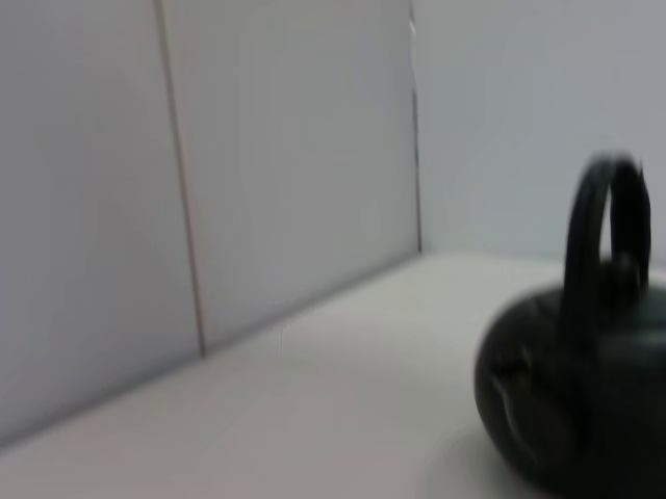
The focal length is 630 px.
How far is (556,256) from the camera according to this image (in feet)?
2.470

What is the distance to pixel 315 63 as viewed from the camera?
0.621m

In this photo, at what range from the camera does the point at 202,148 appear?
512mm

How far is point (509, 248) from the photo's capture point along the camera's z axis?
0.781 m

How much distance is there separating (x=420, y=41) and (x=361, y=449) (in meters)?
0.557

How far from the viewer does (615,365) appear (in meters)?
0.272

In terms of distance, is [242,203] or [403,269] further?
[403,269]

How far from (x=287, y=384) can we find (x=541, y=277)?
352 millimetres

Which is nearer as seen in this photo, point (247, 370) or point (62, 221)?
point (62, 221)

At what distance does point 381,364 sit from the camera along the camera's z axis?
48.9 centimetres

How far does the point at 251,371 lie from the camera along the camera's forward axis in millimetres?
495

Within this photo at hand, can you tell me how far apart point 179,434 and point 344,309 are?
256 mm

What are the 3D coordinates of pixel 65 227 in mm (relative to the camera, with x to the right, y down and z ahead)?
(-172, -16, 422)

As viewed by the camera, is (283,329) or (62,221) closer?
(62,221)

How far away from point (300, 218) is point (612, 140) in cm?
35.0

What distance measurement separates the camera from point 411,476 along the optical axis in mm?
340

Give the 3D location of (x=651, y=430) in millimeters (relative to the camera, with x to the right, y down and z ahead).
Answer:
(136, 75, 267)
